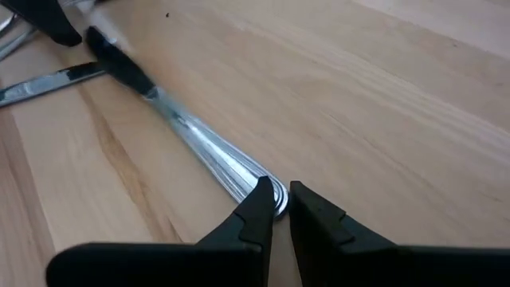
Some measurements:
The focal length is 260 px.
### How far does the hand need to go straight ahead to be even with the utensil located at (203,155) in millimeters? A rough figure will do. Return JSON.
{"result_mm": 9}

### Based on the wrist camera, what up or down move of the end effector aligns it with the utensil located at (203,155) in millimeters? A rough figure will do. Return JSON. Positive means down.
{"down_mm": -11}

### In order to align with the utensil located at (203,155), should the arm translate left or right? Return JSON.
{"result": "left"}

